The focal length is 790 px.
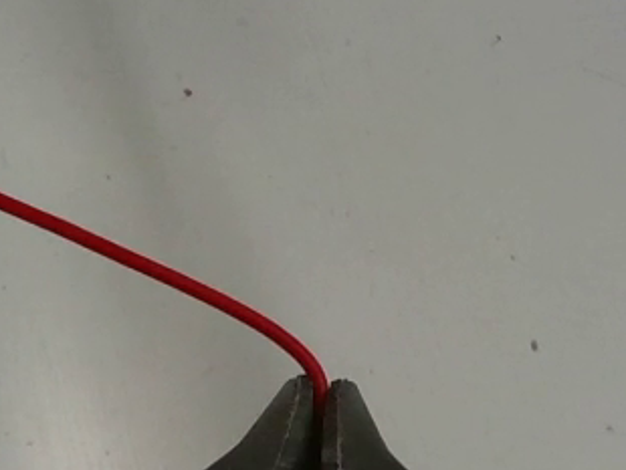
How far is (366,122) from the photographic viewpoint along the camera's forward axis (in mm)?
469

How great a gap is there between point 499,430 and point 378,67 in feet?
0.744

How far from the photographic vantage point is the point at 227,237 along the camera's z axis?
411 millimetres

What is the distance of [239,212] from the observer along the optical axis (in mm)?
418

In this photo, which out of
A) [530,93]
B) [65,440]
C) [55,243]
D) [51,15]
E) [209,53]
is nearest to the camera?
[65,440]

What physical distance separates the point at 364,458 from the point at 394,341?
334 mm

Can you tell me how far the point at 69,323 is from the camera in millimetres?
367

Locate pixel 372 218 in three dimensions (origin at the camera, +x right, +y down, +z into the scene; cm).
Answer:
(3.4, -0.8, 45.0)

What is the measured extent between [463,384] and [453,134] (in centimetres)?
15.6

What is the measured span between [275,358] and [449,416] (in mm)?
106

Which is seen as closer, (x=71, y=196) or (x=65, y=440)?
(x=65, y=440)

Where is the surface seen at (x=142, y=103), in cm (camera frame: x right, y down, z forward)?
(-8.6, -6.6, 41.6)

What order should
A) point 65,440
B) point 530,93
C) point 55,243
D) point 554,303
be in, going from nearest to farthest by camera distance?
1. point 65,440
2. point 55,243
3. point 554,303
4. point 530,93

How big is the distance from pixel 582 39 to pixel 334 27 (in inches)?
7.87

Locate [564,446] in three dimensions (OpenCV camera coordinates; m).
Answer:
(0.151, 0.127, 0.456)

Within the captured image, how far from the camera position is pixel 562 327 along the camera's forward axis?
48.2 centimetres

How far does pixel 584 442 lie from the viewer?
1.517 feet

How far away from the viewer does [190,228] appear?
405 mm

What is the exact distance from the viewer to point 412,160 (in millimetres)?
475

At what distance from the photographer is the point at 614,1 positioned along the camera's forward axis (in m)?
0.595

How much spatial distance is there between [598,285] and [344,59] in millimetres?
216

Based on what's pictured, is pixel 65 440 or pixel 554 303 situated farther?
pixel 554 303

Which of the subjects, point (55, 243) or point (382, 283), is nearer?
point (55, 243)
